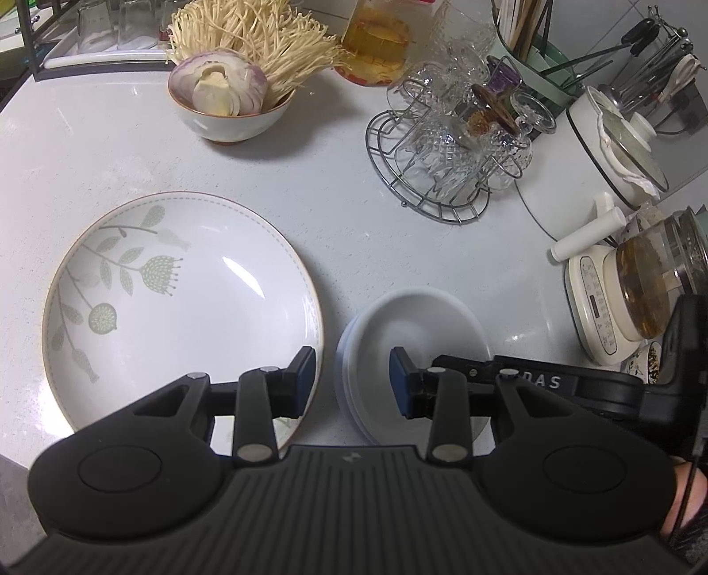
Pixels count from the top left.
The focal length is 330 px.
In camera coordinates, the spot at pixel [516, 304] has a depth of 343mm.
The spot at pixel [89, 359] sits 169mm from the camera.
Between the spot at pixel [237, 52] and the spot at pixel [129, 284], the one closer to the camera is the spot at pixel [129, 284].
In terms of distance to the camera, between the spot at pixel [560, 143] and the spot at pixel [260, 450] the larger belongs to the spot at pixel [560, 143].
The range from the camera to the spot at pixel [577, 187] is 333mm.
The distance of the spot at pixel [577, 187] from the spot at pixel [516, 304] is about 171mm.
